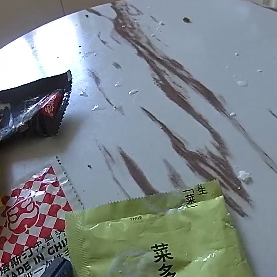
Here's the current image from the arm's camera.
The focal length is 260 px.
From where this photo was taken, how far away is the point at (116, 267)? 0.105 m
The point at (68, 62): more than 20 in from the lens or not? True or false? False
